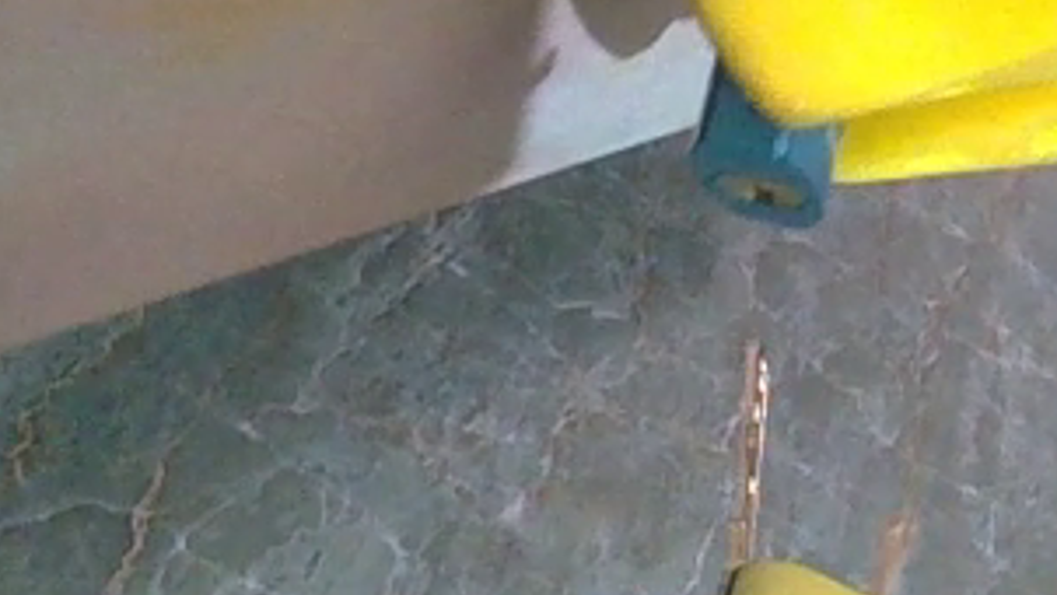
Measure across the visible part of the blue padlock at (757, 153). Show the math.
True size ≈ 1.2 cm
Opposite edges: (701, 122), (829, 194)
Size in the image = √((829 - 701)² + (194 - 122)²) = 147 px
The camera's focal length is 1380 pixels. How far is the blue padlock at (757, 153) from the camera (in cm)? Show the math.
Distance from the camera = focal length · true size / size in the image = 1380 · 1.2 / 147 = 11.3 cm
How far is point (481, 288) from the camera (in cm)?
19.9
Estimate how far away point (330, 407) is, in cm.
17.3
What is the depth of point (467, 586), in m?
0.169
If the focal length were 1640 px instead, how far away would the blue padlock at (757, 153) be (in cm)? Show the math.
Distance from the camera = focal length · true size / size in the image = 1640 · 1.2 / 147 = 13.4 cm
